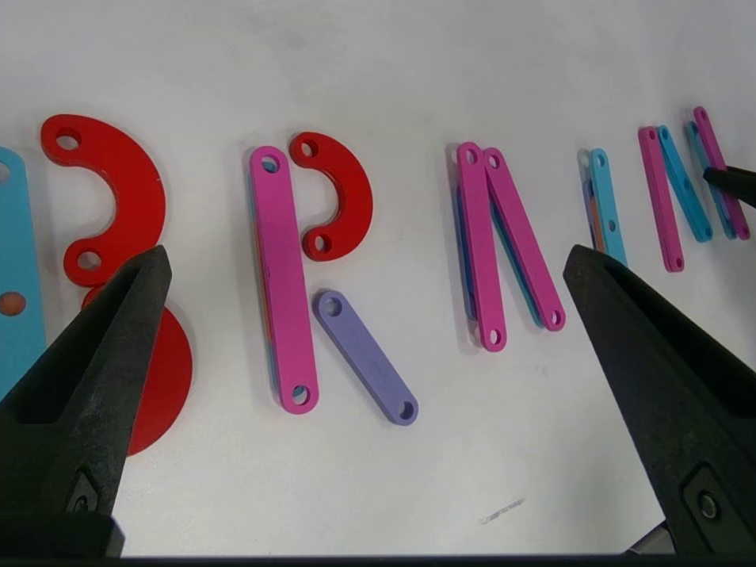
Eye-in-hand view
The camera sees the pink bar at (288, 316) at a depth of 24.7 centimeters.
The real-world length of the pink bar at (288, 316) comes to approximately 13.0 centimeters.
Side to side, the width of the pink bar at (288, 316) is about 2.0 centimeters.
